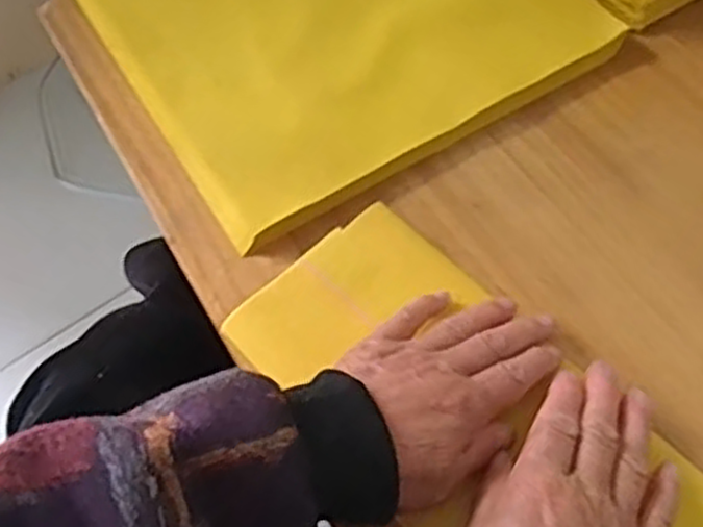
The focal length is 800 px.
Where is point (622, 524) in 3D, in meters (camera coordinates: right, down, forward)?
(0.119, 0.114, 0.361)

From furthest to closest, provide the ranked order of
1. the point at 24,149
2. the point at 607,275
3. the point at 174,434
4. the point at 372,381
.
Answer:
1. the point at 24,149
2. the point at 607,275
3. the point at 372,381
4. the point at 174,434

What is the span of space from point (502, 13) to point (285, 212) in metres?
0.219

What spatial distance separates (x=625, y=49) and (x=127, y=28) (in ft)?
1.164

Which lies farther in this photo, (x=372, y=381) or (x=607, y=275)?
(x=607, y=275)

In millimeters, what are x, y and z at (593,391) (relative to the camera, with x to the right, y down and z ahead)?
(122, 64, 407)

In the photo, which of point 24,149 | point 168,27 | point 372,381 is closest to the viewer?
point 372,381

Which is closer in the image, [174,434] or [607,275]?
[174,434]

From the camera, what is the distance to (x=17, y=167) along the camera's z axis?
3.494 ft

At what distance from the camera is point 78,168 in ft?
3.498

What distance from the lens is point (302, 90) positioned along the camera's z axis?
1.721 ft

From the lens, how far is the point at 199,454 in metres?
0.319

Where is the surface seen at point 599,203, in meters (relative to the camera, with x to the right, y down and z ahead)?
(0.155, -0.038, 0.495)

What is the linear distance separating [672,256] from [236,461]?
294 mm

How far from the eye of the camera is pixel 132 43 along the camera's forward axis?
0.555m

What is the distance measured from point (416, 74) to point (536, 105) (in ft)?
0.278

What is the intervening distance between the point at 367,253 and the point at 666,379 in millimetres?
180

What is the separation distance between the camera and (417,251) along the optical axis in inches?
18.76

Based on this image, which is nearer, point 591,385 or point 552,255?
point 591,385

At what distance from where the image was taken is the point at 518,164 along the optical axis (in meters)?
0.509

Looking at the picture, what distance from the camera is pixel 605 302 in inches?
18.18

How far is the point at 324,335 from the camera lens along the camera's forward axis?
0.453 m

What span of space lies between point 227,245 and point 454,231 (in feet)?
0.454
